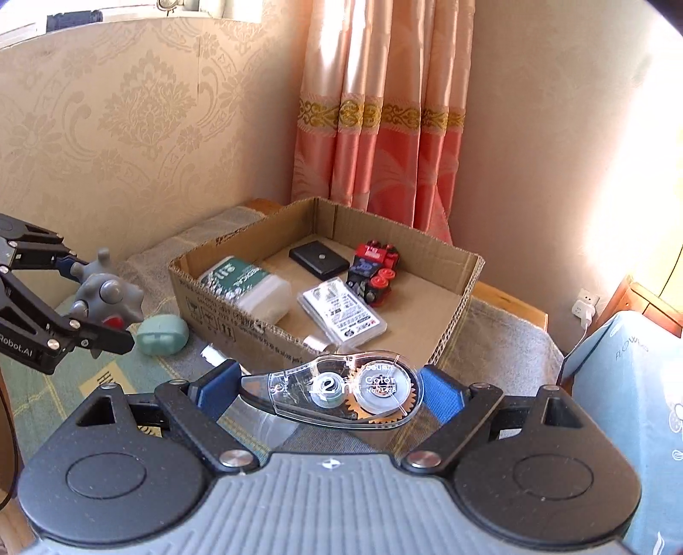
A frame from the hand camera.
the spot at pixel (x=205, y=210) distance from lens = 527 millimetres
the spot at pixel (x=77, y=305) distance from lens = 157 millimetres
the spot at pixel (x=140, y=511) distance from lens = 35 millimetres
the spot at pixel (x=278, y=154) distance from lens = 616 millimetres
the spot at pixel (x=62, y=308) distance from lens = 318 millimetres
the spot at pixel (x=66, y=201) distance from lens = 300 millimetres
